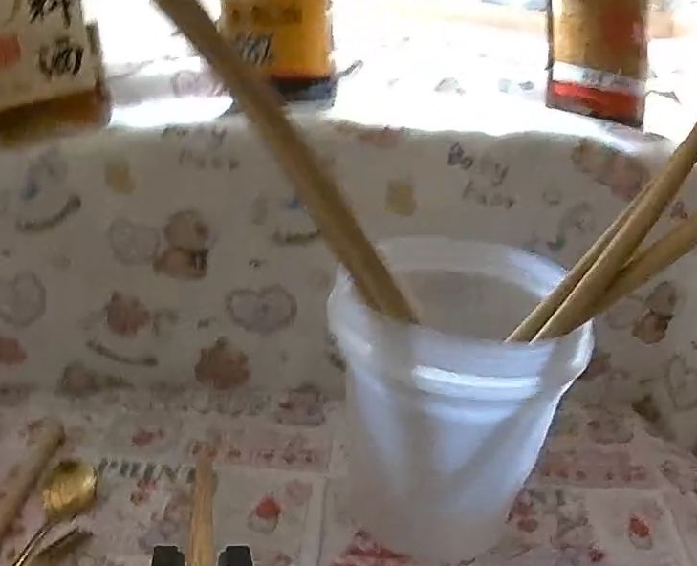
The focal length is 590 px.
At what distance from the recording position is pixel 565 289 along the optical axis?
18.0cm

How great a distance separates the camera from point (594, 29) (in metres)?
0.283

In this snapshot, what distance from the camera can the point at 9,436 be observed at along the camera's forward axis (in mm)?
267

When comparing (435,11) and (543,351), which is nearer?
(543,351)

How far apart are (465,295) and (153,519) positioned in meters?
0.165

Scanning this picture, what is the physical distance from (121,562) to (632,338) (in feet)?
0.953

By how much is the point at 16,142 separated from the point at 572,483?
0.324 metres

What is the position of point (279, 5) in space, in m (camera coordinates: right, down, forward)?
(-0.025, -0.139, 0.268)

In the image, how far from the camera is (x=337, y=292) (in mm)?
216

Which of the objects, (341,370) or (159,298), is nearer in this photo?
(159,298)

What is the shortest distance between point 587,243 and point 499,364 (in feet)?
0.494

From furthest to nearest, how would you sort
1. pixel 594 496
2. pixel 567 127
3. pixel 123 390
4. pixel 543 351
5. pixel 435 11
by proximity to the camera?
pixel 435 11 > pixel 123 390 > pixel 567 127 > pixel 594 496 > pixel 543 351

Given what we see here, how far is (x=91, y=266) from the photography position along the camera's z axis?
10.96 inches

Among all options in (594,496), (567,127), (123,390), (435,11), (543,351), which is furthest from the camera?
(435,11)

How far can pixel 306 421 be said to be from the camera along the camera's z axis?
29.6 centimetres

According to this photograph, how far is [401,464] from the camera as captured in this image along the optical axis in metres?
0.199

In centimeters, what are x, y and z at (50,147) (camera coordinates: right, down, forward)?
(-14.0, -7.3, 25.7)

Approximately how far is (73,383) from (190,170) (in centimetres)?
14.5

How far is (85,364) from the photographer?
30.1 centimetres

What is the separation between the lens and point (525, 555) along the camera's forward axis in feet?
0.722

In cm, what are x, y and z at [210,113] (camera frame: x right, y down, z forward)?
(-6.5, -8.8, 28.5)

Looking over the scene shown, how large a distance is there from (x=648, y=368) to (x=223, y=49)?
305 millimetres

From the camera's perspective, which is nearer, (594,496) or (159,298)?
(594,496)
